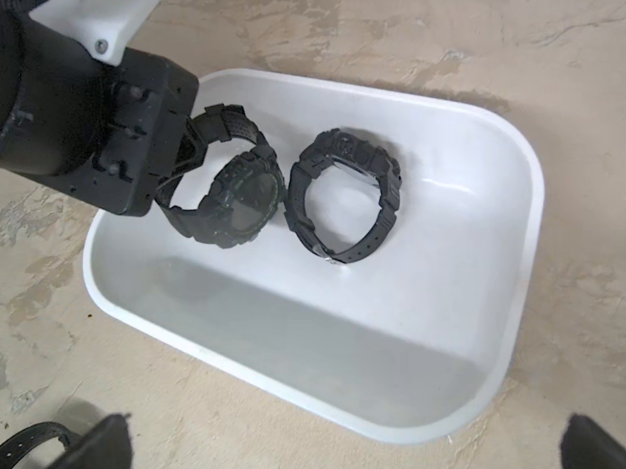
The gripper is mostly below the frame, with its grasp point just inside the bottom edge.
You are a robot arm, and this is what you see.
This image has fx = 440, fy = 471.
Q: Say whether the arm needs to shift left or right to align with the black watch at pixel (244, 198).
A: left
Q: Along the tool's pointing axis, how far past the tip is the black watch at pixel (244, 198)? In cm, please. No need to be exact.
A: 17
